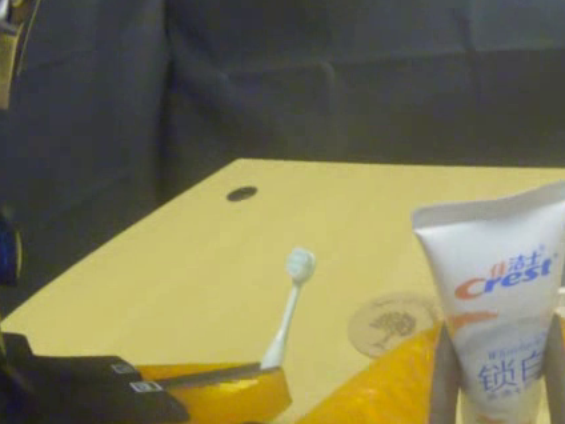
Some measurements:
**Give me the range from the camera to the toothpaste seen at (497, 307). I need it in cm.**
10.6 centimeters

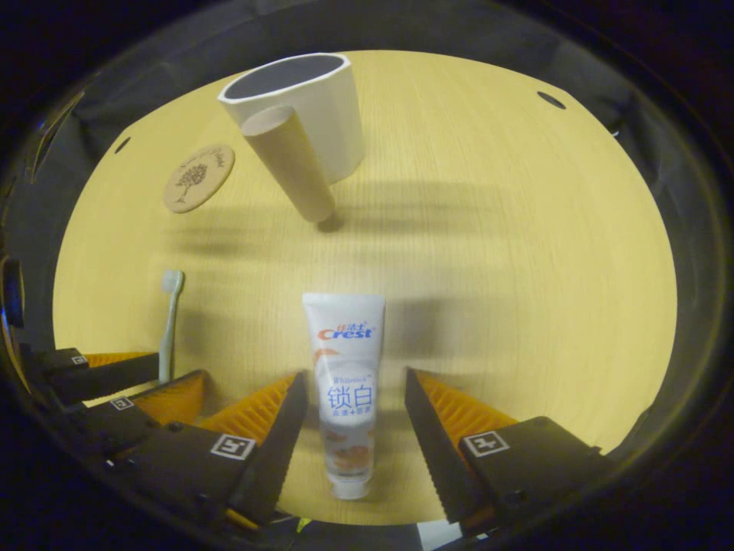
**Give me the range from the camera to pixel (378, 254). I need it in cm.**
15.7 centimeters

